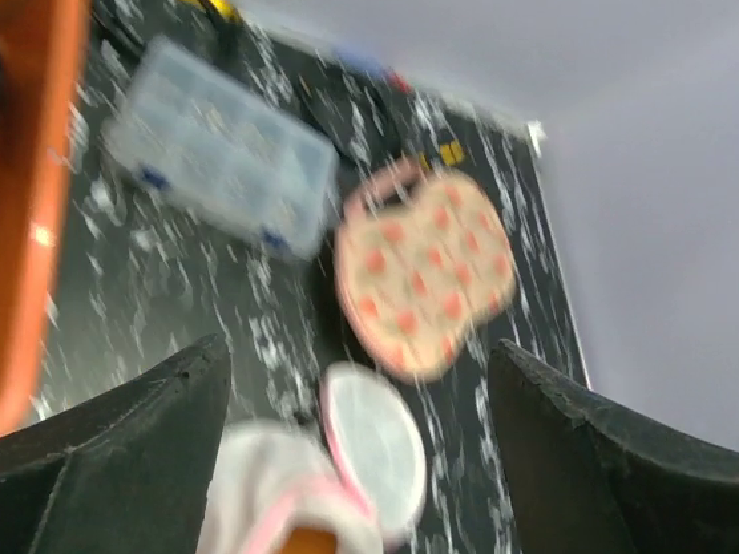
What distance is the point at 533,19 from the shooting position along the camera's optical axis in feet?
2.480

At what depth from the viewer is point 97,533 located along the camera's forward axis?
7.6 cm

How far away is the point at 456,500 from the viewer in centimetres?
61.4

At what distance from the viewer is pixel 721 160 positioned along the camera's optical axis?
31.31 inches

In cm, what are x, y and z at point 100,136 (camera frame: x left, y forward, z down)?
(23.5, 49.7, -12.3)

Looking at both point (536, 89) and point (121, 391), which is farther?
point (536, 89)

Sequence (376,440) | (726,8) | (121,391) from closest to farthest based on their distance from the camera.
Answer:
(121,391) → (376,440) → (726,8)

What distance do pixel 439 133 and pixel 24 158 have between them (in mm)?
570

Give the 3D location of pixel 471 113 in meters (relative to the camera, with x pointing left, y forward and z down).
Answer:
(-0.159, 0.898, -0.255)

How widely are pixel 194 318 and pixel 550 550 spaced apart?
17.21 inches

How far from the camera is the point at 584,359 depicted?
86.8 cm

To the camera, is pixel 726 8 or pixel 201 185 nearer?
pixel 201 185

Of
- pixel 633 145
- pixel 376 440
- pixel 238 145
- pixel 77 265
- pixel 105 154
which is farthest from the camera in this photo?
pixel 633 145

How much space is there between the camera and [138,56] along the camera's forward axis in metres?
0.548

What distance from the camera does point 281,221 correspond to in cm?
53.9

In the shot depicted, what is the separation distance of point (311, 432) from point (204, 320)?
142mm

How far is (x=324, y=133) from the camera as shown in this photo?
0.674 meters

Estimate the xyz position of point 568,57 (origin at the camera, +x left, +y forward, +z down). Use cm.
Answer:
(-29.3, 84.4, -32.3)

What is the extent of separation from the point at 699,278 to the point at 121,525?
87.1cm

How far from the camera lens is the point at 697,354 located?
2.598ft

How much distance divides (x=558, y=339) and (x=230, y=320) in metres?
0.521

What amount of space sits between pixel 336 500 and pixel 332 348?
0.173 meters
